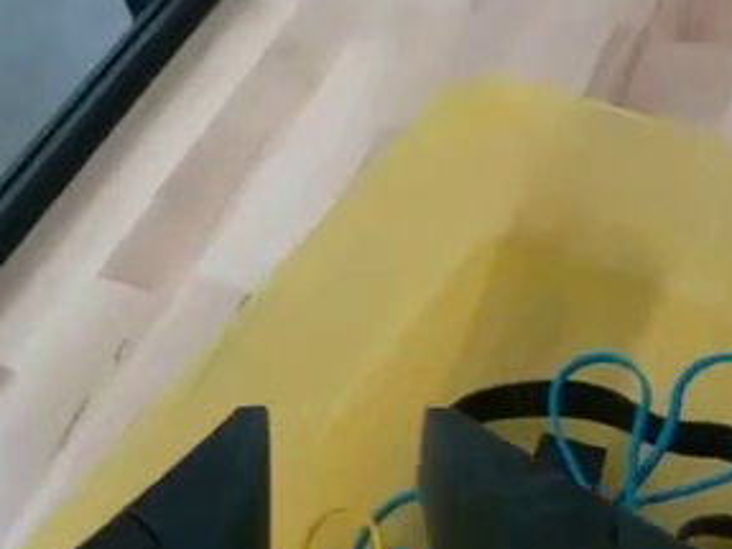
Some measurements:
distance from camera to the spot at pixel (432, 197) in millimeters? 296 mm
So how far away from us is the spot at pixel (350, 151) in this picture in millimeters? 369 mm
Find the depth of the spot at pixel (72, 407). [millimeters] 314 mm
